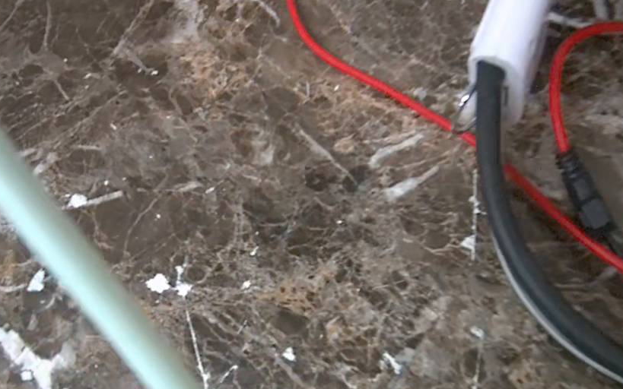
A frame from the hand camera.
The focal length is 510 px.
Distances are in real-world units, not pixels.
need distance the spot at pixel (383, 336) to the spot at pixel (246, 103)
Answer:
approx 12.1cm
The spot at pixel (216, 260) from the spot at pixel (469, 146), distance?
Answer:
They're about 11.2cm apart.
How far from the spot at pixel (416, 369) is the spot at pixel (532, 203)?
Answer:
Approximately 7.2cm.
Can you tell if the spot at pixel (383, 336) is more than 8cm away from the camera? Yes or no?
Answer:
Yes
